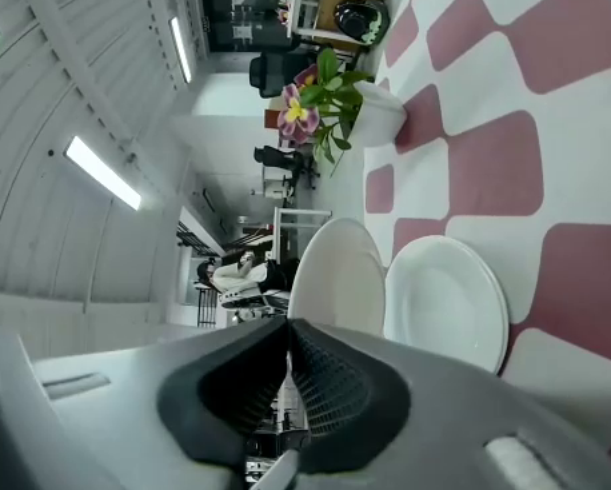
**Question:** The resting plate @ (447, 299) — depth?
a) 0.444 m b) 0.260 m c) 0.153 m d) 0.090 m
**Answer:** c

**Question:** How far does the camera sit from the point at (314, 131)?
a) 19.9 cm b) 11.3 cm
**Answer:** a

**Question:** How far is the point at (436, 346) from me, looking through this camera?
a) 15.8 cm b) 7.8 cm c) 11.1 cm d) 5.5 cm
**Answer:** a

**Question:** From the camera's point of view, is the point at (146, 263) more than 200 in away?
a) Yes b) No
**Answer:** b

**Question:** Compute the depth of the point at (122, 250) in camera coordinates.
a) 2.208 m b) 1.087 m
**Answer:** a

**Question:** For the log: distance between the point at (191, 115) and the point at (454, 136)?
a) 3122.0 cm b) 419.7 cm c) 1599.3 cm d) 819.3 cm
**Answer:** b

